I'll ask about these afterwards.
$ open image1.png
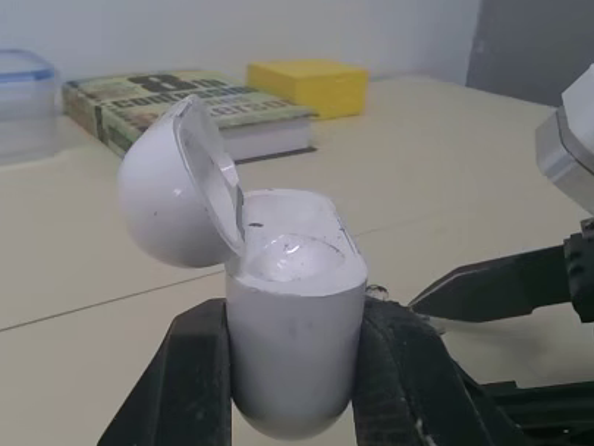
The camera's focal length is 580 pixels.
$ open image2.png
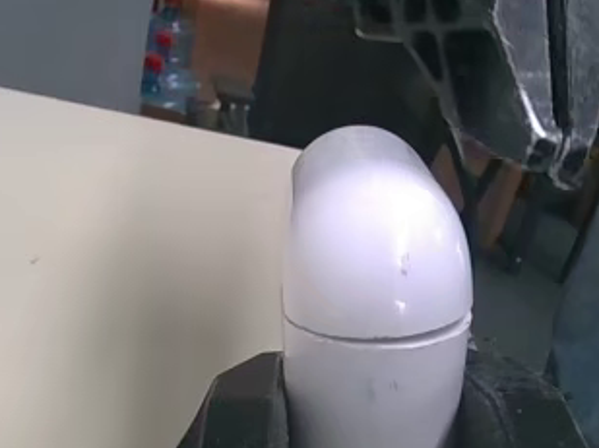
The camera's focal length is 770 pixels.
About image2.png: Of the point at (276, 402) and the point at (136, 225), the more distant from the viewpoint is the point at (136, 225).
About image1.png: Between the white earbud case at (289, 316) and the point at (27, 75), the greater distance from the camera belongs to the point at (27, 75).
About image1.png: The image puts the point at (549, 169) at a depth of 18.5 centimetres.
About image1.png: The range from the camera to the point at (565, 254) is 23.1 centimetres.
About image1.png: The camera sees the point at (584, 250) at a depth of 22.1 centimetres.
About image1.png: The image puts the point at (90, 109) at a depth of 52.9 centimetres.
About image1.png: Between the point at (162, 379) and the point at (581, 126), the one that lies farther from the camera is the point at (581, 126).
